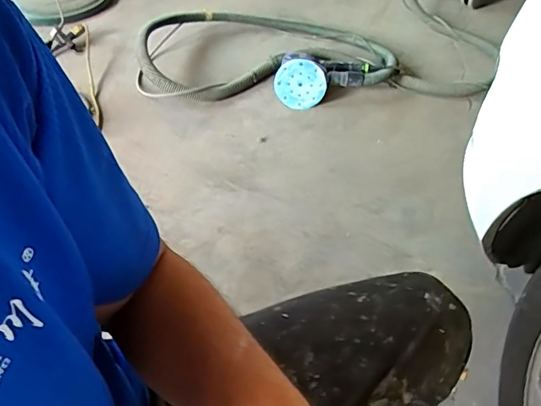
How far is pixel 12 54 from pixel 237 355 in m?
0.21

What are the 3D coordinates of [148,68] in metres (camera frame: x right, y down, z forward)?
(-0.344, -0.379, 1.349)

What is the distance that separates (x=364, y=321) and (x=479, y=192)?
636 mm

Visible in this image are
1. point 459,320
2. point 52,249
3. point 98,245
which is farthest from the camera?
point 459,320

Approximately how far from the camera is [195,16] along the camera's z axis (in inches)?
61.86

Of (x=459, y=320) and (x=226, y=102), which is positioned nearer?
(x=459, y=320)

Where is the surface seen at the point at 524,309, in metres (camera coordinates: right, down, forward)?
(0.418, 0.175, 0.764)

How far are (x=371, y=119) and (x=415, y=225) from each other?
1.347 feet

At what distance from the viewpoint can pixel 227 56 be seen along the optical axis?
1.53 m

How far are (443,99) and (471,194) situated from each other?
535 mm

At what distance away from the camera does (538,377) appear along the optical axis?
2.379 ft

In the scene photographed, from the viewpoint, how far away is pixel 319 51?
151.6cm

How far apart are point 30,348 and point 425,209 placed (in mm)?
1040

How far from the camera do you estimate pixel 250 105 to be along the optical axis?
1.40 m

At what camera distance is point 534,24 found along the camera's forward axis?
2.218ft

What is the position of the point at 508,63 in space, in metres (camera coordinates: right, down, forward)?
(0.393, -0.230, 0.776)

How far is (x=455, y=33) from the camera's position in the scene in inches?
63.35

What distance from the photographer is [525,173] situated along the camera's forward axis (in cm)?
91.0

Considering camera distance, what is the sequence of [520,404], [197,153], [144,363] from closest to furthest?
[144,363] → [520,404] → [197,153]

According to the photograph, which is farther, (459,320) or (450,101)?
(450,101)

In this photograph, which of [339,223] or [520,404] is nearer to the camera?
[520,404]

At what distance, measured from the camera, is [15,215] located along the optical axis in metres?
0.21

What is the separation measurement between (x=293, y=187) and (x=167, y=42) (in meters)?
0.73
